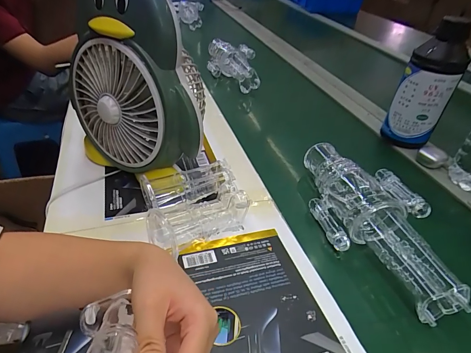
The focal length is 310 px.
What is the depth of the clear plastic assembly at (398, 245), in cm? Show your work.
Edge pixels: (303, 159), (470, 312)
Real size ≈ 31.4 cm
Apparent size = sqrt((470 - 303)^2 + (312 - 159)^2) = 226 px
Distance from the camera = focal length * real size / apparent size = 310 * 31.4 / 226 = 43.1 cm
